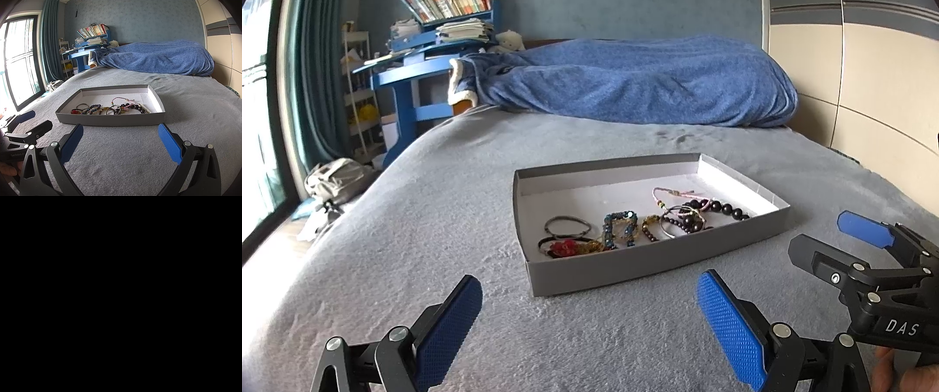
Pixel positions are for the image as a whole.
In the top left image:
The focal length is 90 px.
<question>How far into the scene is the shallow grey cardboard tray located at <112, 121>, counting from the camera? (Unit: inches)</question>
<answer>Roughly 8.1 in</answer>
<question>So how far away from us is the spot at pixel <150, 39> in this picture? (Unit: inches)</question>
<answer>Roughly 53.2 in</answer>
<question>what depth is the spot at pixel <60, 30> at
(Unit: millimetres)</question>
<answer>Roughly 1428 mm</answer>
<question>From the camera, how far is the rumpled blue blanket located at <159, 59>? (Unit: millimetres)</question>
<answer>Roughly 779 mm</answer>
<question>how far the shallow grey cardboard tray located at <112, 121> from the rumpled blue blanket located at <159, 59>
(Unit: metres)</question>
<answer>Roughly 0.809 m</answer>
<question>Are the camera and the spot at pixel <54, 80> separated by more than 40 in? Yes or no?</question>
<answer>Yes</answer>
